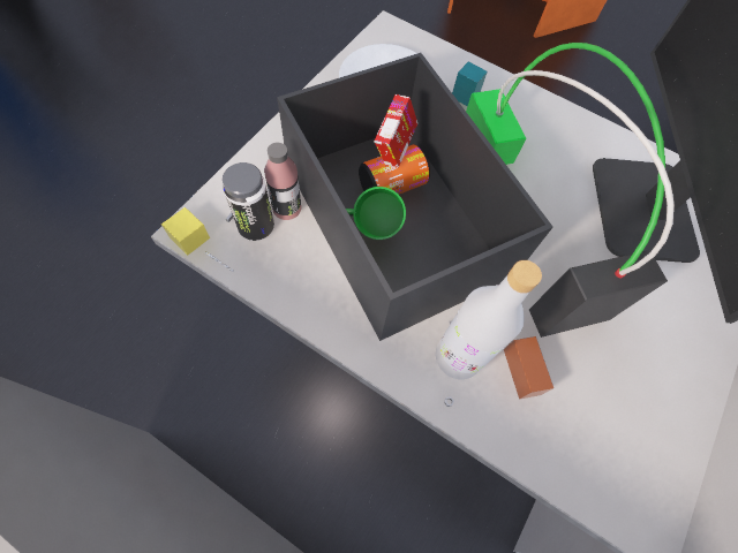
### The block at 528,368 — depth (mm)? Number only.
700

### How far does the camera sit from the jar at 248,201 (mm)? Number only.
713

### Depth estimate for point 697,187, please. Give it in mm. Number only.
753

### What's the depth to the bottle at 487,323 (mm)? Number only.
557

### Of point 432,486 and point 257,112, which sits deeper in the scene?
point 257,112

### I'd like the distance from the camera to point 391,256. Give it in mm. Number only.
823

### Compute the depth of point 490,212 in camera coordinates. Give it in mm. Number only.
790

